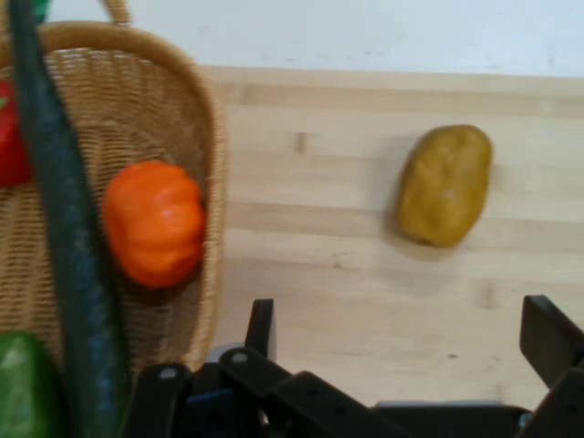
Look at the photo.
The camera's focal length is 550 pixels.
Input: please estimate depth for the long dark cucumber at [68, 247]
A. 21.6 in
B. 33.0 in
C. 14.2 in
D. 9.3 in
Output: C. 14.2 in
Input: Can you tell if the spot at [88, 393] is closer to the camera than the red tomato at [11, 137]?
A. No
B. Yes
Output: B. Yes
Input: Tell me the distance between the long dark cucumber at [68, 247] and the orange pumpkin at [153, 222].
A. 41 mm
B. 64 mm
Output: B. 64 mm
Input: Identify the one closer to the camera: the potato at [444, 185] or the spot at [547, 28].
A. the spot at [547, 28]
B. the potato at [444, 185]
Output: B. the potato at [444, 185]
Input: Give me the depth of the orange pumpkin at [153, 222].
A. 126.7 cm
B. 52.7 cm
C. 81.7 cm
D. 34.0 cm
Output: D. 34.0 cm
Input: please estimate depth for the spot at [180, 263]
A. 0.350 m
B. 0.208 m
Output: A. 0.350 m
